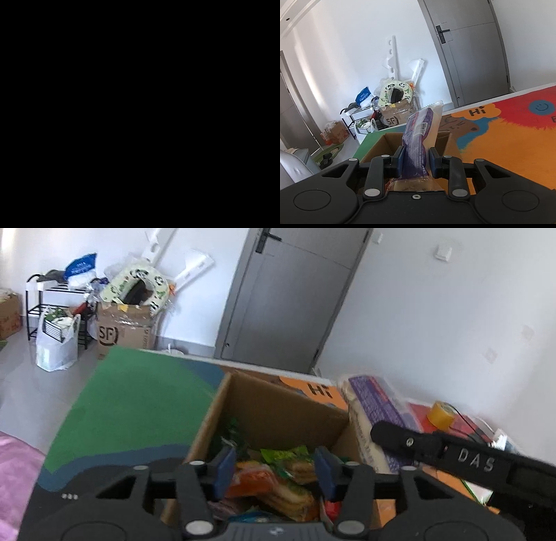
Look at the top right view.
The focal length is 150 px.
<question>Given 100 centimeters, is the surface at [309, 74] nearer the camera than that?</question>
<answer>Nope.</answer>
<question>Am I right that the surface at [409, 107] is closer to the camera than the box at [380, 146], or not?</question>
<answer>Nope.</answer>
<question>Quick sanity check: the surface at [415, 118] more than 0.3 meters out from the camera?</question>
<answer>Nope.</answer>
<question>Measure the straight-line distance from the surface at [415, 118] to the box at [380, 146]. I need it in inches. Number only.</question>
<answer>7.6</answer>
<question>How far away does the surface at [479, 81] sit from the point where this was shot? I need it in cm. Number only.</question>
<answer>183.6</answer>
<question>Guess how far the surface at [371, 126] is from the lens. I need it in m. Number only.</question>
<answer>1.771</answer>
